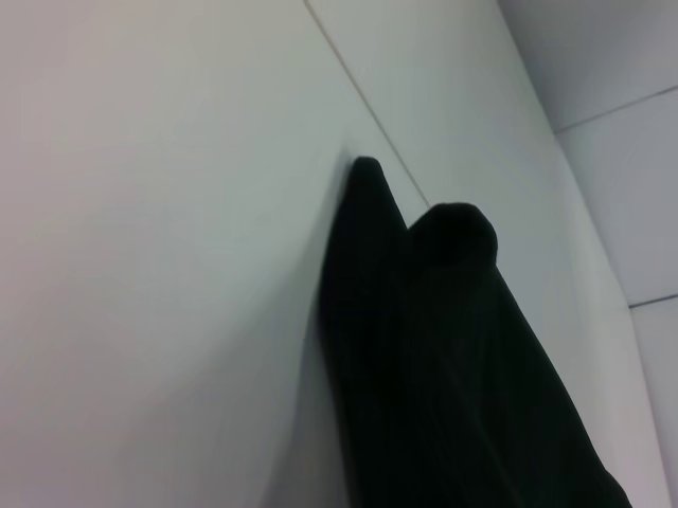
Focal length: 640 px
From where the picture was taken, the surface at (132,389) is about 6 inches away.
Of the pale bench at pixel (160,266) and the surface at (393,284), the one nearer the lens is the pale bench at pixel (160,266).
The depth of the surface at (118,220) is 7 inches.
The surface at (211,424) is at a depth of 7 inches.
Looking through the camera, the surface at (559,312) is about 25 inches away.
